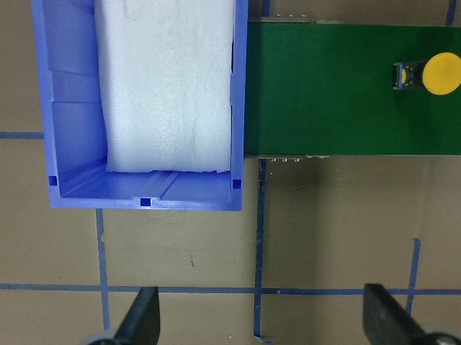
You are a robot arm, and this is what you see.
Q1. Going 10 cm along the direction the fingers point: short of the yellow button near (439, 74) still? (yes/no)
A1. yes

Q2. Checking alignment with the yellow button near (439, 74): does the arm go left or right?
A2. right

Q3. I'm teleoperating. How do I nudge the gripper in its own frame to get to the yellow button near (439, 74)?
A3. right by 18.0 cm, up by 13.3 cm, forward by 16.8 cm

